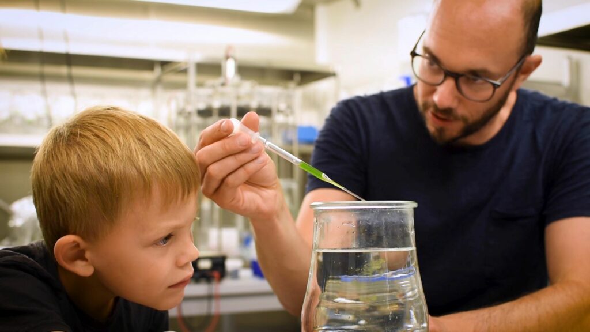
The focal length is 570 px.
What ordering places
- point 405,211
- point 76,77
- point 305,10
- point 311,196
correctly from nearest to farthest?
point 405,211
point 311,196
point 76,77
point 305,10

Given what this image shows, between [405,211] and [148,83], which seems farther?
[148,83]

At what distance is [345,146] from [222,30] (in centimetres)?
328

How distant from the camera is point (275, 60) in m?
3.92

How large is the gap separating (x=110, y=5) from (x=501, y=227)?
11.6 ft

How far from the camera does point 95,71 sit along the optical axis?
3951 millimetres

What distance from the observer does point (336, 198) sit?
126 cm

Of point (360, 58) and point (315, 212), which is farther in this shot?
point (360, 58)

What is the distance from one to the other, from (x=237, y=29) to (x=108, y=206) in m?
3.81

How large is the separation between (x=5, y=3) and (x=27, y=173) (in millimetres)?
1140

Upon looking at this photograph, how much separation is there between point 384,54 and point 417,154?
2.91 m

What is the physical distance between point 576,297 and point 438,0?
64cm

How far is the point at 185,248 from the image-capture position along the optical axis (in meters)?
0.81

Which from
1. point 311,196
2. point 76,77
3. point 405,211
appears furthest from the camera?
point 76,77

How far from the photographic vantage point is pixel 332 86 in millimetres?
4574

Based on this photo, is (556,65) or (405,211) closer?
(405,211)

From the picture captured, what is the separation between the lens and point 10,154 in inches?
142

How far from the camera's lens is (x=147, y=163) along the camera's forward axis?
80 centimetres

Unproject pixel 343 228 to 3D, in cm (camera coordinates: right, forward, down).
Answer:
(5, 63, 7)

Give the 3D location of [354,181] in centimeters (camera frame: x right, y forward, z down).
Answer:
(13, 129, 3)

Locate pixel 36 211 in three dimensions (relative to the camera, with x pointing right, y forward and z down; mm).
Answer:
(-379, 842, 66)

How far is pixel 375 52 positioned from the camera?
13.8 feet

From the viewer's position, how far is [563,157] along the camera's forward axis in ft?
4.15
